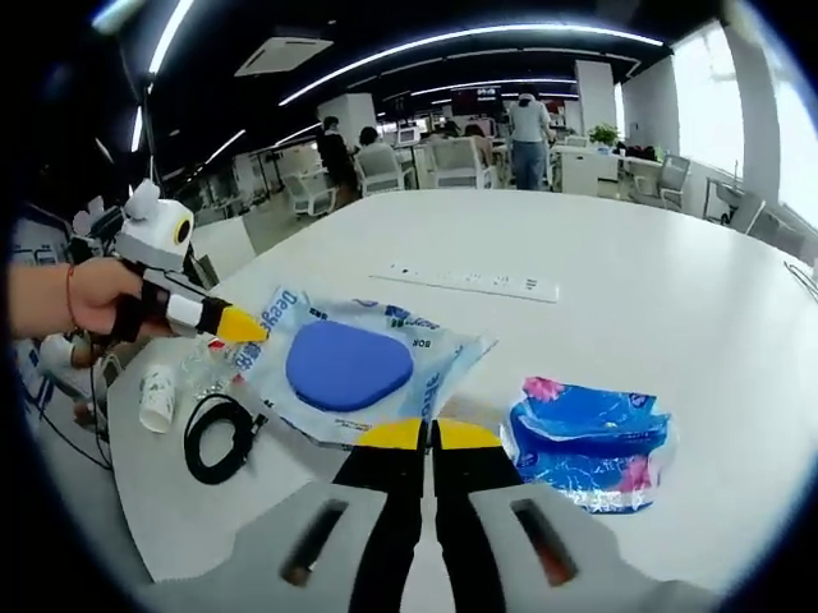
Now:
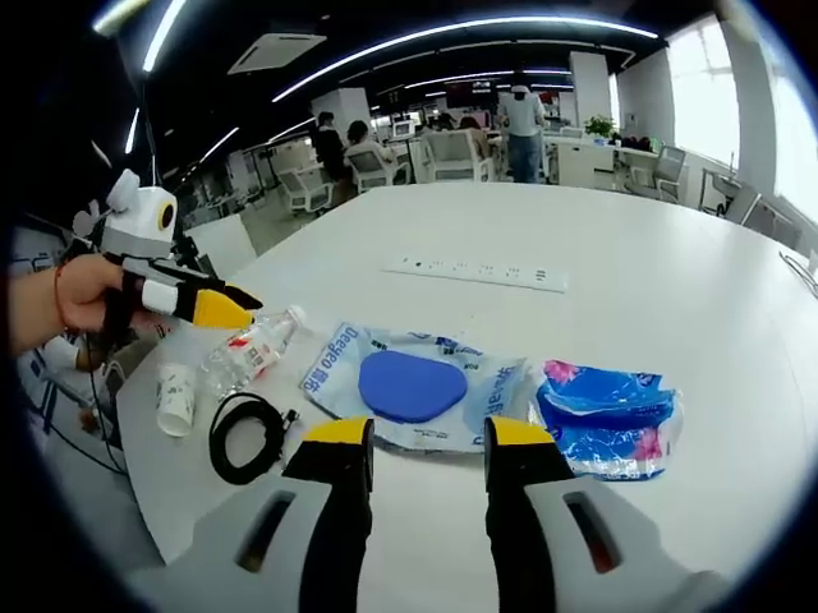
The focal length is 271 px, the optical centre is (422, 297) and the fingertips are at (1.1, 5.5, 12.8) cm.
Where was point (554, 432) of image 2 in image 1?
[528, 457]
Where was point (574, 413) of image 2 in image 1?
[552, 438]
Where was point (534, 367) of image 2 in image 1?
[511, 382]
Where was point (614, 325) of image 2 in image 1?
[607, 339]
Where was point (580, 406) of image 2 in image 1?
[560, 431]
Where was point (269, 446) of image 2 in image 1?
[236, 448]
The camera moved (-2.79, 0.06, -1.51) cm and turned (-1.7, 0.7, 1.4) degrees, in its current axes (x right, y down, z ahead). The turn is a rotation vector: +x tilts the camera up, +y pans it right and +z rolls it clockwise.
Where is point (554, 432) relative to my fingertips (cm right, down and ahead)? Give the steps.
Match in image 1: (528, 457)
Lens distortion: too large to triangulate
Depth by eye ≈ 17.6 cm
Right of the camera ≈ 10.4 cm
Down from the camera ≈ 10.7 cm
From the fingertips = (right, down, depth) - fingertips = (10.4, 10.7, 17.6) - (1.1, 5.5, 12.8) = (9.3, 5.2, 4.8) cm
Between the fingers? no
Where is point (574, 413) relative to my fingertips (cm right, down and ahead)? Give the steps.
Match in image 1: (552, 438)
Lens distortion: too large to triangulate
Depth by eye ≈ 17.0 cm
Right of the camera ≈ 11.6 cm
Down from the camera ≈ 8.9 cm
From the fingertips = (right, down, depth) - fingertips = (11.6, 8.9, 17.0) - (1.1, 5.5, 12.8) = (10.5, 3.4, 4.2) cm
Between the fingers? no
